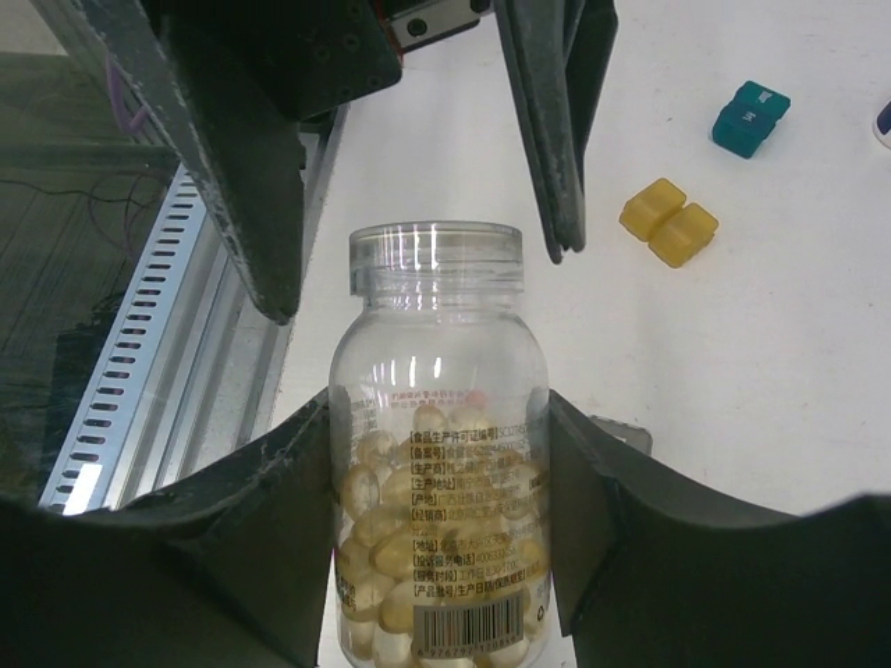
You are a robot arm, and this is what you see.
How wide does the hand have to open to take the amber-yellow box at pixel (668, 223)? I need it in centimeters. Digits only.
4.4
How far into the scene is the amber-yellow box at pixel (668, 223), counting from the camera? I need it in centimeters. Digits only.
38.1
